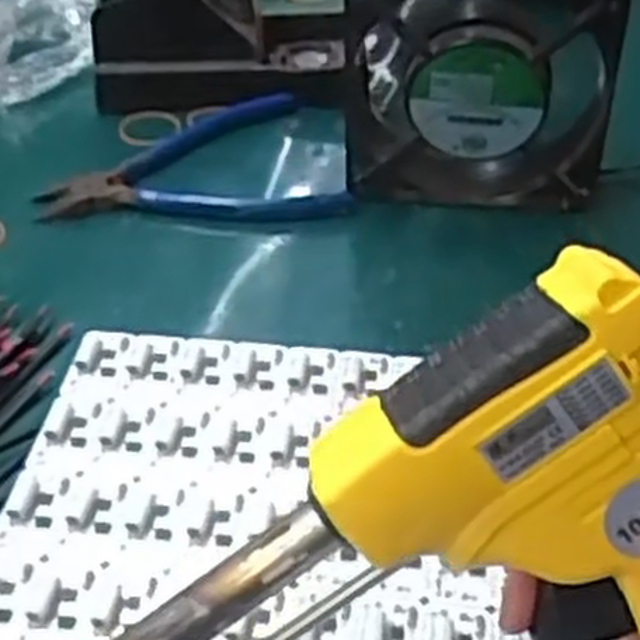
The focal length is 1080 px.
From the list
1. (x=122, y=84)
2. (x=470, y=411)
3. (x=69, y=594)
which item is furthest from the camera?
(x=122, y=84)

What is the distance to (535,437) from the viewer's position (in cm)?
21.8

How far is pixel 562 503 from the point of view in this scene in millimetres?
224

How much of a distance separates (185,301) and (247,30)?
180 millimetres

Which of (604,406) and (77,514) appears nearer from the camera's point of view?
(604,406)

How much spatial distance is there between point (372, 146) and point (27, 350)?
0.631 ft

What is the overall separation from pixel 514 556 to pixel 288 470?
14.0 centimetres

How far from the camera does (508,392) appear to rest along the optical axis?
21.5cm

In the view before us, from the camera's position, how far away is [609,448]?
22.2 cm

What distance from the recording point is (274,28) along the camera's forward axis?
0.65 meters

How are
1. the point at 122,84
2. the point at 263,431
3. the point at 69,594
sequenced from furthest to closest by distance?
the point at 122,84, the point at 263,431, the point at 69,594

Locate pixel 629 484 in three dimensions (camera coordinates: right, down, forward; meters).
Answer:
(0.065, 0.035, 0.225)

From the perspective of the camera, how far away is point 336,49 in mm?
641

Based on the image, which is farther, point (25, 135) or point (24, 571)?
point (25, 135)

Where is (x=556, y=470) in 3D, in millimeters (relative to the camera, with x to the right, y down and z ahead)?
(49, 31, 222)

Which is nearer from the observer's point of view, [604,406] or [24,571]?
[604,406]

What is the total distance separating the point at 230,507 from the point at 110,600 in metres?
0.05

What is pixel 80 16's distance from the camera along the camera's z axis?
69.1 centimetres

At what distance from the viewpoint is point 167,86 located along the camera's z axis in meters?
0.60

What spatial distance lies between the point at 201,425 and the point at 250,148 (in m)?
0.24

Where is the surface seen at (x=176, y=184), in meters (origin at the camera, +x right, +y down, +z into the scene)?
(-0.072, -0.068, 0.541)

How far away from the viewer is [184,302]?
49.0cm

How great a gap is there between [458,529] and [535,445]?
2.4 centimetres
